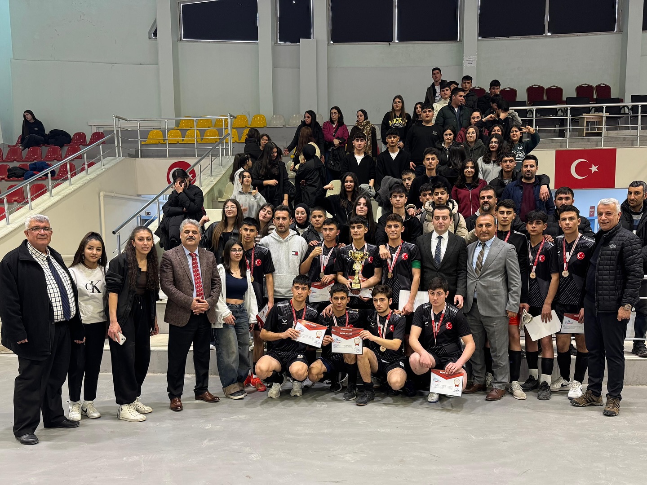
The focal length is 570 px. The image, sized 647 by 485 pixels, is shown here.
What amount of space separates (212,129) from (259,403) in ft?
29.9

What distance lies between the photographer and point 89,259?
14.8 ft

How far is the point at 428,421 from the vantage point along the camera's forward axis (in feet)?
14.7

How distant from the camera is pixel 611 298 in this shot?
451cm

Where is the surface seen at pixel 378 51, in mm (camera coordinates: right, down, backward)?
(1396, -4809, -14375)

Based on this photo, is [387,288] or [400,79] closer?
[387,288]

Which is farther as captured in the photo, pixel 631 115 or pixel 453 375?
pixel 631 115

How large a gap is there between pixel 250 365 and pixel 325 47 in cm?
1045

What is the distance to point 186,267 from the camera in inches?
192

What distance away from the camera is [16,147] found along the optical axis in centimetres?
1224

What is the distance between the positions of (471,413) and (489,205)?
1975 mm

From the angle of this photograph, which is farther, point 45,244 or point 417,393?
point 417,393

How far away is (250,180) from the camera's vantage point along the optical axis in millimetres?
7070

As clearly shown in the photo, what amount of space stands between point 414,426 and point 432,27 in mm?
12365

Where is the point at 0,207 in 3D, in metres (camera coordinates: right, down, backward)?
(-5.14, -0.56, -9.09)

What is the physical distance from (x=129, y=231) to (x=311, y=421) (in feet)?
29.5

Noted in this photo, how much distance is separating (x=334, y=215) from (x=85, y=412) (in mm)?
3318

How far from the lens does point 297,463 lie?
3.72 metres

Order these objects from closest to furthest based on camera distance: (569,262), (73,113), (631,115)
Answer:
1. (569,262)
2. (631,115)
3. (73,113)

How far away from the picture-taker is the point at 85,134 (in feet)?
44.8

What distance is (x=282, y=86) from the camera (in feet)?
47.0

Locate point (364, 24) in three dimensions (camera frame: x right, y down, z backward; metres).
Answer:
(1.04, -5.52, -14.46)

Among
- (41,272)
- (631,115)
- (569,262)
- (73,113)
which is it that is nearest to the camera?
(41,272)
